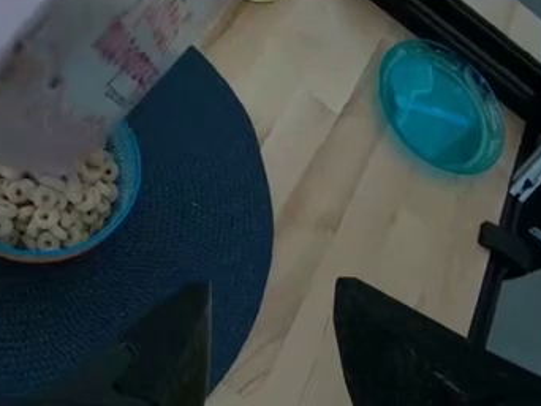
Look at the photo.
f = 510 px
The separation between the fingertips and the small bowl at (34, 203) measures 22.8 cm.
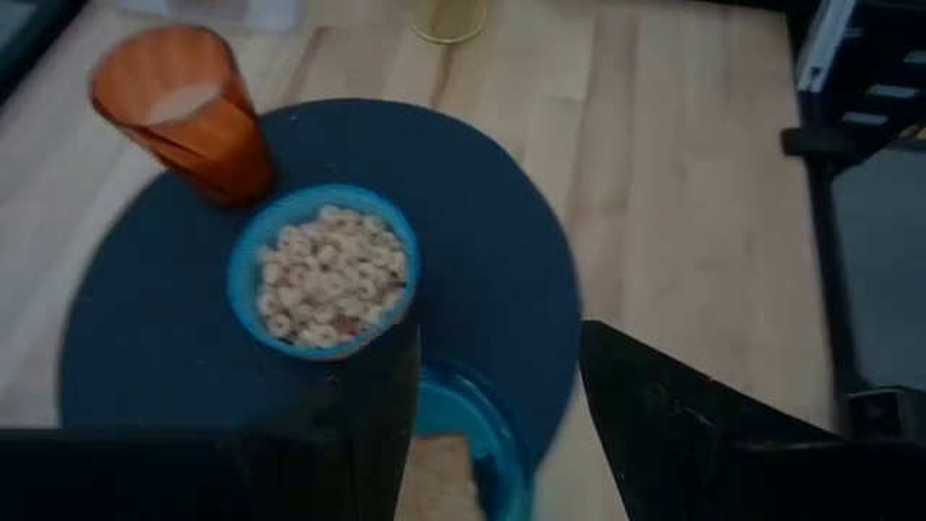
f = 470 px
The separation between the fingertips and the toast slice at (436, 482) measures 21.7 cm.
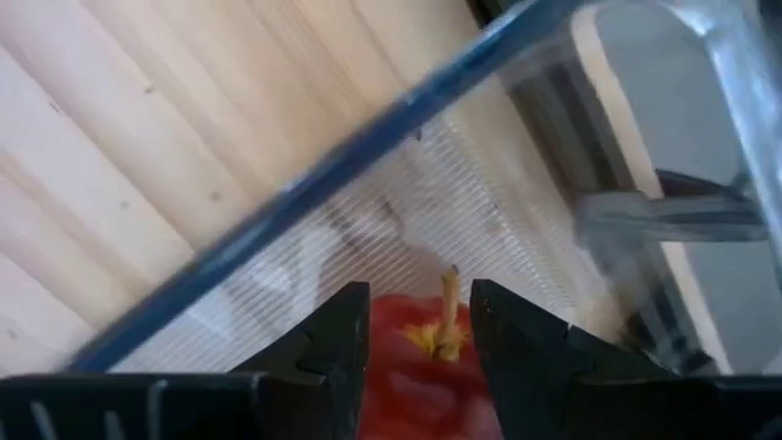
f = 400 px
The separation between the fingertips and the stemmed fruit at (420, 355) measures 3.7 cm.
